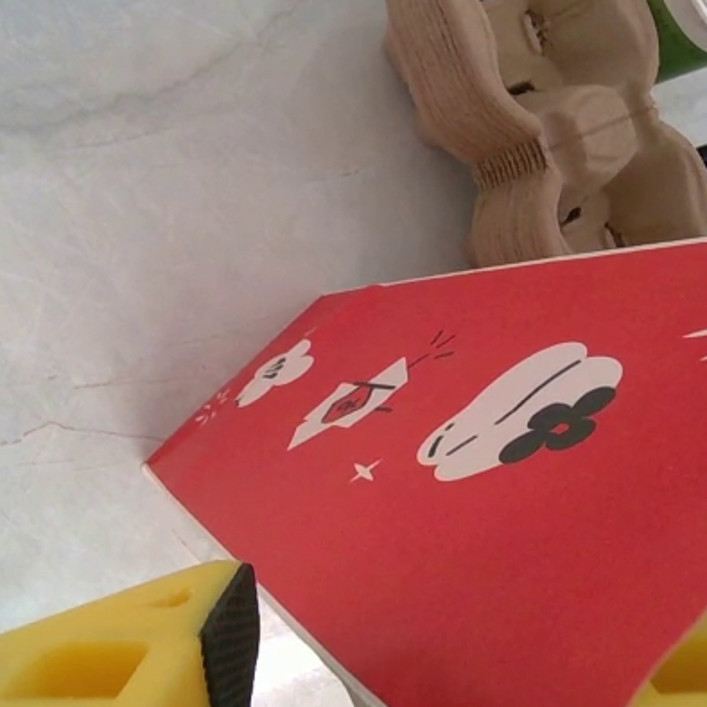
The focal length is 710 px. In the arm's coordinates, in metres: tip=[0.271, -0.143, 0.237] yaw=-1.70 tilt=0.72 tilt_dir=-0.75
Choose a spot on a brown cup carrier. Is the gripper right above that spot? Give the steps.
Brown cup carrier: at (521, 27)
Going straight down, the gripper lands at: (302, 556)
Error right in the picture ≈ 0.159 m
Error up in the picture ≈ 0.203 m
Picture right, in the arm's axes = (cos(yaw), sin(yaw)) = (cos(-1.70), sin(-1.70)) = (-0.129, -0.992)
Picture up, in the arm's axes = (-sin(yaw), cos(yaw)) = (0.992, -0.129)
Move = error right × picture right + error up × picture up = 0.159 × (-0.129, -0.992) + 0.203 × (0.992, -0.129) = (0.181, -0.184) m
Target = tip + move = (0.271, -0.143) + (0.181, -0.184) = (0.452, -0.327) m
Distance to move = √(0.181² + (-0.184)²) = 0.258 m
Lined up (within 0.02 m)? 0.258 ≥ 0.02, so no
